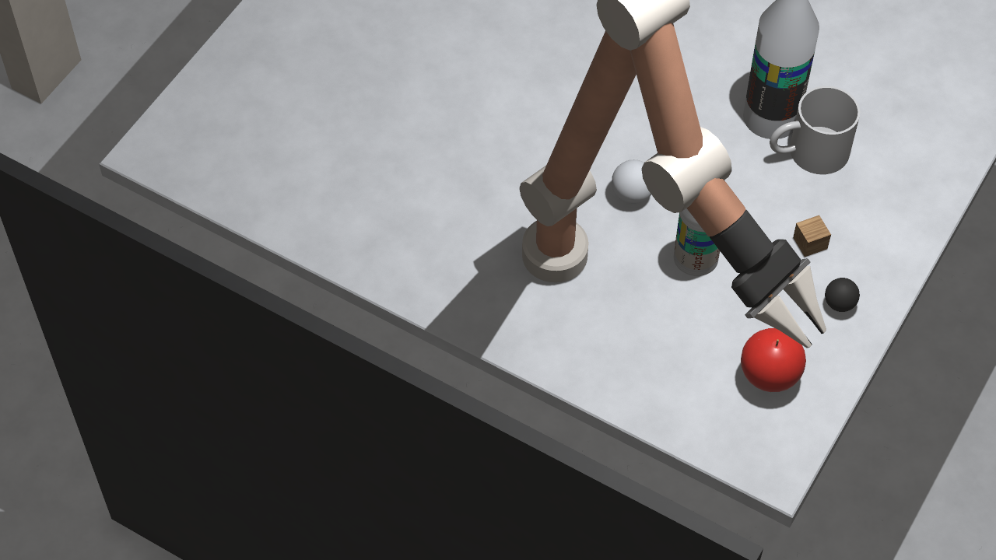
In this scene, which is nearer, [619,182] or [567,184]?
[567,184]

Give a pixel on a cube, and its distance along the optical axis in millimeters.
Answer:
(811,236), 2479 millimeters

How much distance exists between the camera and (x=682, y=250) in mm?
2453

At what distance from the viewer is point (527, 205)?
2389mm

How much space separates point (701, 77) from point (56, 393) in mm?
1273

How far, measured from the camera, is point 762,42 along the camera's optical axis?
2.469 meters

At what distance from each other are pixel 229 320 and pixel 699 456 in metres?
0.581

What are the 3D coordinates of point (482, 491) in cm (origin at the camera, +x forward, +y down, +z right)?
(228.9, 24.6, -1.9)

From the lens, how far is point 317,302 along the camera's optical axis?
132.90 inches

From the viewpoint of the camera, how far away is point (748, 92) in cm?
257.0

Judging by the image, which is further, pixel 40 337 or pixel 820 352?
pixel 40 337

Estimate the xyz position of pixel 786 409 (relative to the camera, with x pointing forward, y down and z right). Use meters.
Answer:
(2.380, 0.157, 0.349)

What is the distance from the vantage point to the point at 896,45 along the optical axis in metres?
2.692

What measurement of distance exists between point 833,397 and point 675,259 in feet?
0.878

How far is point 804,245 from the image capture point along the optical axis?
249.0 cm

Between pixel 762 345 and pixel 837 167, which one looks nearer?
pixel 762 345

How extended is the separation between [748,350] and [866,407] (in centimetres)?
96.7

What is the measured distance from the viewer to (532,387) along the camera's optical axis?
7.889 feet
